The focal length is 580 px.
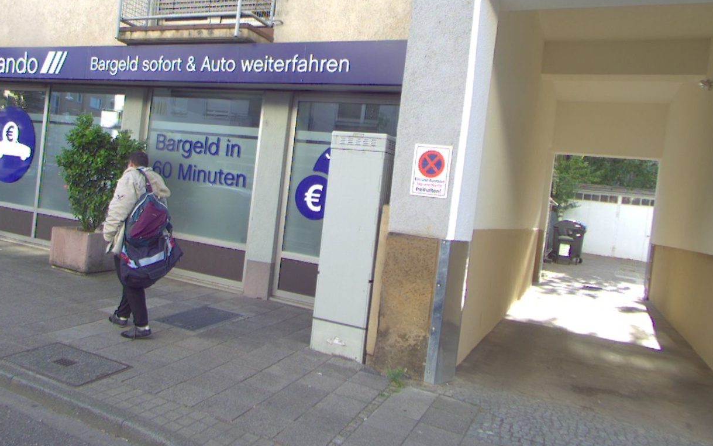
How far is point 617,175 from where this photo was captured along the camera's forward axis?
33.9 metres

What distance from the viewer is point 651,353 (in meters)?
7.46

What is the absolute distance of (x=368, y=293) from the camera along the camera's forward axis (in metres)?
4.96

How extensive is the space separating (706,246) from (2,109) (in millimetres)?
10696

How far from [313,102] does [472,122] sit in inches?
102

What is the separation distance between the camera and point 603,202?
1111 inches

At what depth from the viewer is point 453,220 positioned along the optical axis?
4.71 meters

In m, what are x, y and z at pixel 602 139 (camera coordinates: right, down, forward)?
(5.51, -1.83, 13.91)

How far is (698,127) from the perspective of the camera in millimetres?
9441

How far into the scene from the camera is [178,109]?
8.19 m

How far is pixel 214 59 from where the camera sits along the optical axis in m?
6.58

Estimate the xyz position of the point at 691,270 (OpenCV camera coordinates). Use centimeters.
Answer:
(481, 66, 917)

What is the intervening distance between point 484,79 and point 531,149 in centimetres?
505

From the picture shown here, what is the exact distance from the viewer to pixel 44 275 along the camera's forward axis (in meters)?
6.63

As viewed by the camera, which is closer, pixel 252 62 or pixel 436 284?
pixel 436 284

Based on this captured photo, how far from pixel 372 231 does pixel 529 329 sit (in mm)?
3723

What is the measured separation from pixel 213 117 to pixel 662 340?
740 centimetres

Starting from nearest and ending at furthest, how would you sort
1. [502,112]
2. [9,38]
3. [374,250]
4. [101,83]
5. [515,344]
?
[374,250], [502,112], [515,344], [101,83], [9,38]

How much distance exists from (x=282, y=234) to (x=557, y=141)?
9.41m

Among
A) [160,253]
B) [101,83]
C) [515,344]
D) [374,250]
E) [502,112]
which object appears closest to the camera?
[160,253]

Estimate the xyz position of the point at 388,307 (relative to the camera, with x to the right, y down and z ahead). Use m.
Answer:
(0.25, 0.66, 4.81)

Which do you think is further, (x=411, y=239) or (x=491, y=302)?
(x=491, y=302)

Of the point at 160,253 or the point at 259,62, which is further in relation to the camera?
the point at 259,62
